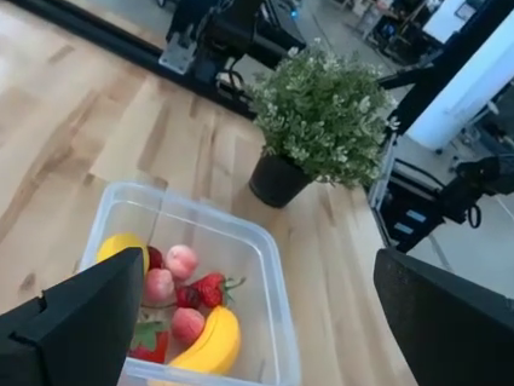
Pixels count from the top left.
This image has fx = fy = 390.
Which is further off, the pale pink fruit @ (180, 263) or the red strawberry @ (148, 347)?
the pale pink fruit
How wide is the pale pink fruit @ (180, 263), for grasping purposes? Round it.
~3 centimetres
